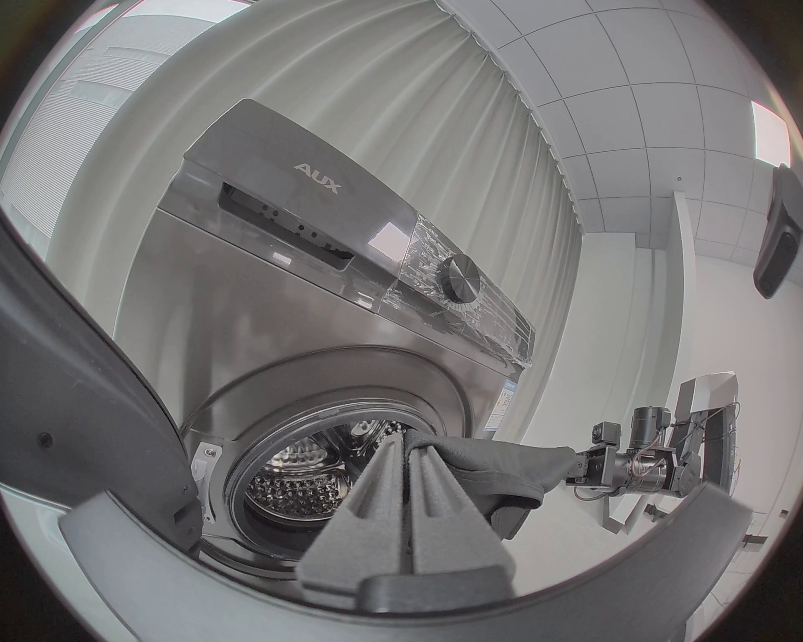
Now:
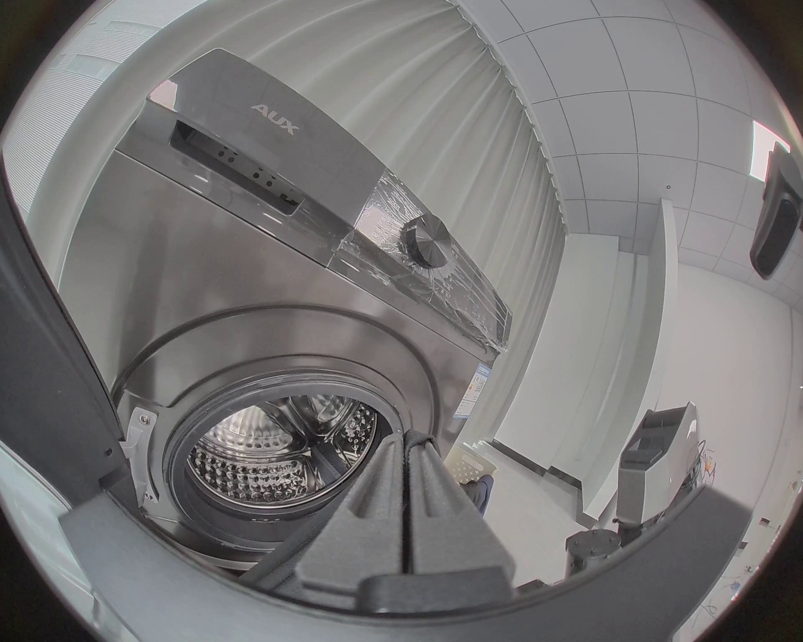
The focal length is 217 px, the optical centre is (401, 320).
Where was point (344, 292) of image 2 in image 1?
[388, 332]
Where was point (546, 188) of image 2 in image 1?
[559, 190]
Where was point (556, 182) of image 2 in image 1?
[568, 183]
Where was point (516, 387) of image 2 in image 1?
[540, 393]
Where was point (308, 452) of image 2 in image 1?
[341, 465]
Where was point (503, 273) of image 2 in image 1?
[522, 281]
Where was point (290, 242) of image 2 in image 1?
[341, 293]
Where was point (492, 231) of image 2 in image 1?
[509, 240]
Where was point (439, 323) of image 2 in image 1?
[470, 349]
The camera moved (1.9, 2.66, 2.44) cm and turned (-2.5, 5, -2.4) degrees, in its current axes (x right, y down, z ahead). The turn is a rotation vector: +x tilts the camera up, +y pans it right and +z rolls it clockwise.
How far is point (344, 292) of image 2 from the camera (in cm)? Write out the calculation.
Same point in image 1: (388, 332)
Lens distortion: small
Corrected for the turn = (388, 332) rotated by (2.5, -5, 2.4) degrees = (369, 322)
Shift in y = 322 - 292 = 30 px
Pixels from centre = 322 - 320 = 2 px
Depth = (focal length * move down - pixels from centre * move ahead) / shift = (217 * 2.66 - 2 * 2.44) / 30 = (577.22 - 4.88) / 30 = 572.34 / 30 = 19.1 cm
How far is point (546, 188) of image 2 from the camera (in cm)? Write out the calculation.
Same point in image 1: (559, 190)
Lens distortion: too large to triangulate
Estimated depth ~ 169.4 cm
